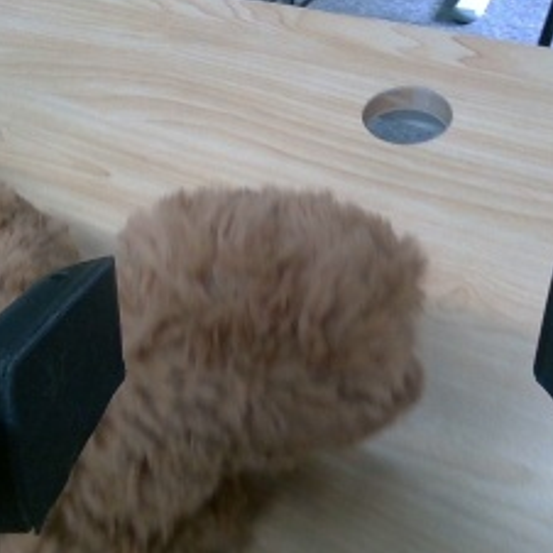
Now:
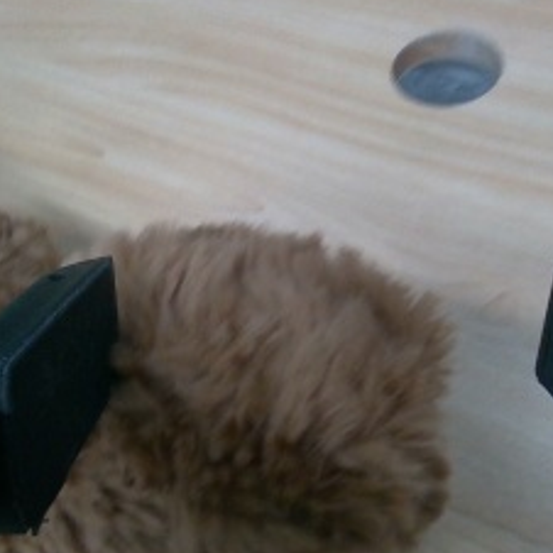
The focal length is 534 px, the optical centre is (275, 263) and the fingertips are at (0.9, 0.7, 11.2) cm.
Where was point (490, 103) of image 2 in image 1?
[444, 143]
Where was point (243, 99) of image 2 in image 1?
[235, 133]
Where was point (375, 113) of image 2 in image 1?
[349, 148]
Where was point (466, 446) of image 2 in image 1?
[431, 408]
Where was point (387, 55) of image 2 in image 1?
[358, 103]
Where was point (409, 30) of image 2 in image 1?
[375, 85]
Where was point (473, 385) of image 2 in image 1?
[436, 360]
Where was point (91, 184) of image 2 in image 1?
[99, 200]
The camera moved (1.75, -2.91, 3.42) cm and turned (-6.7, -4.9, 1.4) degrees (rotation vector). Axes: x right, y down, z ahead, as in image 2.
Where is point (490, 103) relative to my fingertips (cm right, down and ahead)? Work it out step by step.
In image 1: (444, 143)
Lens distortion: small
Without the rotation = (444, 143) rotated by (6.7, 4.9, -1.4) degrees = (499, 65)
Shift in y = 65 - 103 = -38 px
Pixels from centre = 65 - 263 = -198 px
Depth = (focal length * move down - pixels from centre * move ahead) / shift = (534 * (-2.91) - (-198) * 3.42) / (-38) = (-1553.94 - (-677.16)) / (-38) = -876.78 / (-38) = 23.1 cm
Right of the camera = (x - centre x) * depth / focal length = (490 - 275) * 23.1 / 534 = 9.3 cm
Down from the camera = (y - centre y) * depth / focal length = (103 - 263) * 23.1 / 534 = -6.9 cm
From the fingertips = (right, down, depth) - fingertips = (9.3, -6.9, 23.1) - (0.9, 0.7, 11.2) = (8.4, -7.6, 11.9) cm
Between the fingers? no
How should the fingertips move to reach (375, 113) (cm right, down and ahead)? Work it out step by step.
In image 1: (349, 148)
Lens distortion: small
Without the rotation = (349, 148) rotated by (6.7, 4.9, -1.4) degrees = (396, 76)
Shift in y = 76 - 113 = -37 px
Pixels from centre = 76 - 263 = -187 px
Depth = (focal length * move down - pixels from centre * move ahead) / shift = (534 * (-2.91) - (-187) * 3.42) / (-37) = (-1553.94 - (-639.54)) / (-37) = -914.4 / (-37) = 24.7 cm
Right of the camera = (x - centre x) * depth / focal length = (375 - 275) * 24.7 / 534 = 4.6 cm
Down from the camera = (y - centre y) * depth / focal length = (113 - 263) * 24.7 / 534 = -6.9 cm
From the fingertips = (right, down, depth) - fingertips = (4.6, -6.9, 24.7) - (0.9, 0.7, 11.2) = (3.7, -7.6, 13.5) cm
Between the fingers? no
